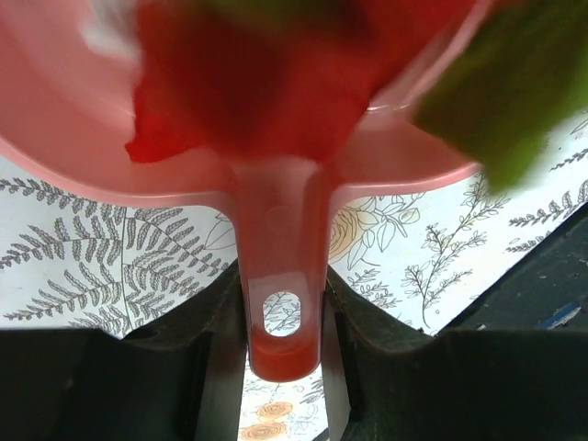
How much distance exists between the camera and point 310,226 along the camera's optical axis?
0.108m

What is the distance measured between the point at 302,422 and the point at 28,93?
0.938 ft

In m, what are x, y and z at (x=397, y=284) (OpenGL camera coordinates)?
(0.056, -0.031, -0.182)

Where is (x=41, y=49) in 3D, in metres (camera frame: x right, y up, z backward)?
(-0.061, 0.043, -0.089)

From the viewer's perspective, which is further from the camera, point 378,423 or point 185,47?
point 185,47

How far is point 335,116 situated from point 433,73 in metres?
0.034

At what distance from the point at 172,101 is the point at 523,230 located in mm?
162

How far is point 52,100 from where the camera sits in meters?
0.091

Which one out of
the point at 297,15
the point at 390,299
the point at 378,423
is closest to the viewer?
the point at 378,423

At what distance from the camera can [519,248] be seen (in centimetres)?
17.6

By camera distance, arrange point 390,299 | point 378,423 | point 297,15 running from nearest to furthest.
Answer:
point 378,423 < point 297,15 < point 390,299

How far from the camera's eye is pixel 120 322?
171 millimetres

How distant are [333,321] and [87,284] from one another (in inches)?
4.26

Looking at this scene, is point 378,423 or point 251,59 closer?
point 378,423

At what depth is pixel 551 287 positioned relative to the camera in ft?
0.692

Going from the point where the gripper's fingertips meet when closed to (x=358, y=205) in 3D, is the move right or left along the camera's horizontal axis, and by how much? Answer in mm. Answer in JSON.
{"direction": "right", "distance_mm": 30}

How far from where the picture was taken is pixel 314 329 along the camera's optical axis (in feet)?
0.416

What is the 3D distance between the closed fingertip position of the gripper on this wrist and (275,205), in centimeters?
5.1

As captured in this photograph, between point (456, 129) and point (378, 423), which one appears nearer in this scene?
point (378, 423)

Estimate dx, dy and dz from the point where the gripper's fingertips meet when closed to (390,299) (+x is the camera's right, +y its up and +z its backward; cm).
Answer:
(5.6, -2.2, -4.0)

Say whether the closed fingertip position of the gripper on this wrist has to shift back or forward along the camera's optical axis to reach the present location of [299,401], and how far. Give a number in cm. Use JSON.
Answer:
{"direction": "forward", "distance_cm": 11.0}

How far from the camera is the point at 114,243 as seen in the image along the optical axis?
0.455 ft

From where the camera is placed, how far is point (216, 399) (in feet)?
0.288

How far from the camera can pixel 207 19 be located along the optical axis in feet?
0.316

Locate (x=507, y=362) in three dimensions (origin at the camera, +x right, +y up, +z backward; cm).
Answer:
(2.0, -1.3, -3.3)

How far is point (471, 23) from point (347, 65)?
37mm
